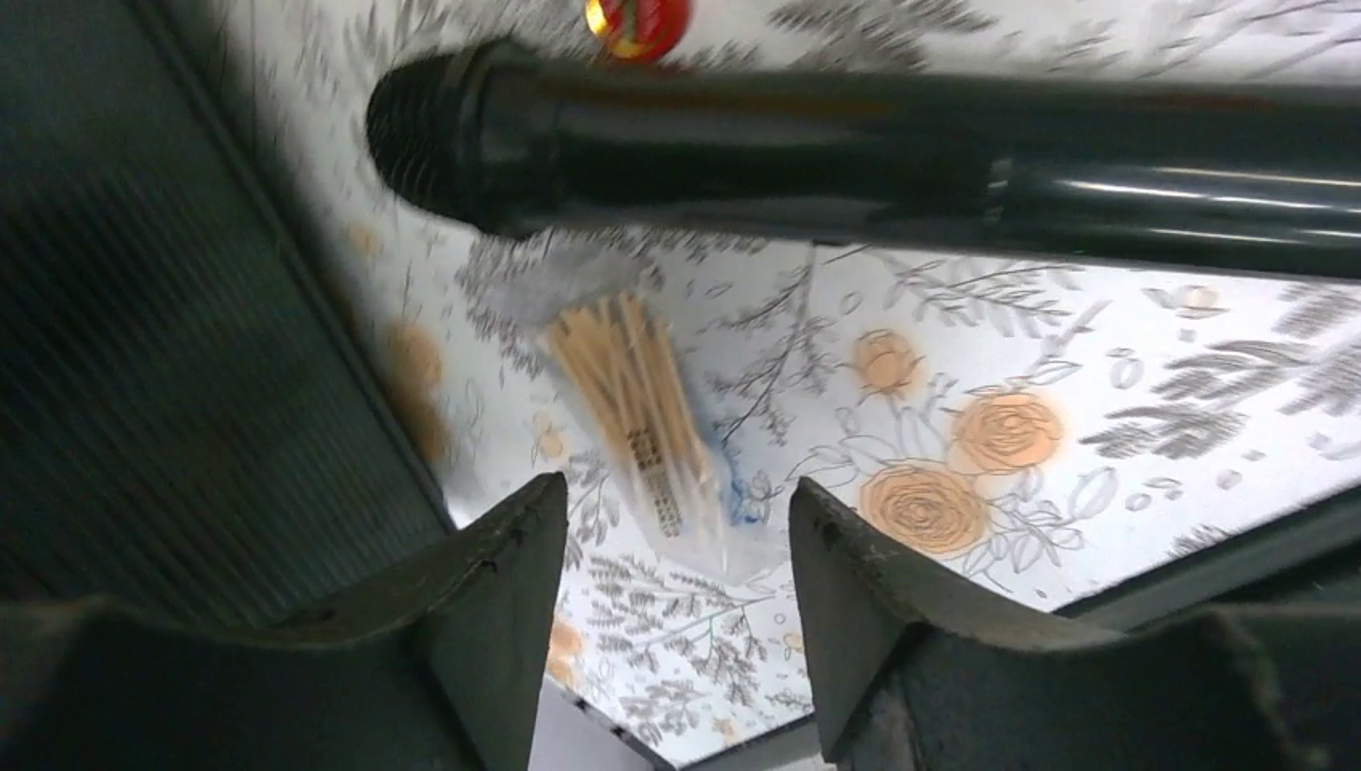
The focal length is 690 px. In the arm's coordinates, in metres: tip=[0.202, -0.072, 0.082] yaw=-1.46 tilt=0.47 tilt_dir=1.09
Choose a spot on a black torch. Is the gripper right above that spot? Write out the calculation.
Black torch: at (1154, 172)
Where the gripper would land: (773, 323)
Error right in the picture ≈ 0.075 m
Error up in the picture ≈ 0.064 m
Picture right, in the arm's axes = (cos(yaw), sin(yaw)) = (cos(-1.46), sin(-1.46)) = (0.111, -0.994)
Picture up, in the arm's axes = (-sin(yaw), cos(yaw)) = (0.994, 0.111)
Move = error right * picture right + error up * picture up = 0.075 * (0.111, -0.994) + 0.064 * (0.994, 0.111) = (0.072, -0.067) m
Target = tip + move = (0.202, -0.072) + (0.072, -0.067) = (0.274, -0.139) m
Distance to move = sqrt(0.072^2 + (-0.067)^2) = 0.098 m
Lined up (within 0.02 m)? 0.098 >= 0.02, so no
